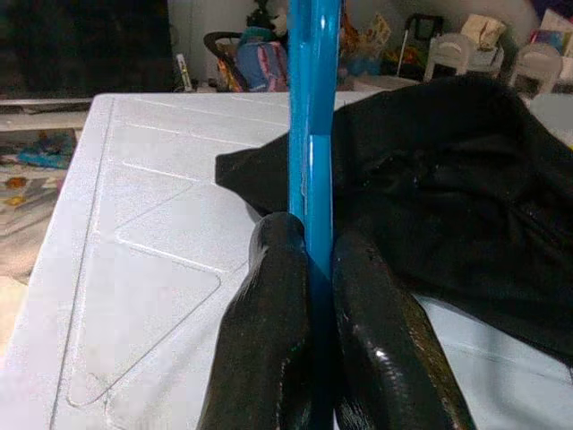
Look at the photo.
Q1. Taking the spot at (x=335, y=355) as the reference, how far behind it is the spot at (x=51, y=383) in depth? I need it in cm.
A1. 10.3 centimeters.

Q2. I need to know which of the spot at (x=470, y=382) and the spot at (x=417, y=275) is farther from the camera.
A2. The spot at (x=417, y=275).

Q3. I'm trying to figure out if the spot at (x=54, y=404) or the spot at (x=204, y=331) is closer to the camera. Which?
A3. The spot at (x=54, y=404).

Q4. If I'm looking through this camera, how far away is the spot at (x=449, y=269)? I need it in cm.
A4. 23.0 centimeters.

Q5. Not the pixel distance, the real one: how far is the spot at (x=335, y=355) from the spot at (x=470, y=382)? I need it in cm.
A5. 16.2 centimeters.

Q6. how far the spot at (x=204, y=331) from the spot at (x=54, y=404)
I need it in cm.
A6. 7.6 centimeters.

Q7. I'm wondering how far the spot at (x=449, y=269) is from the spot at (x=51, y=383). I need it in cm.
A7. 23.0 centimeters.

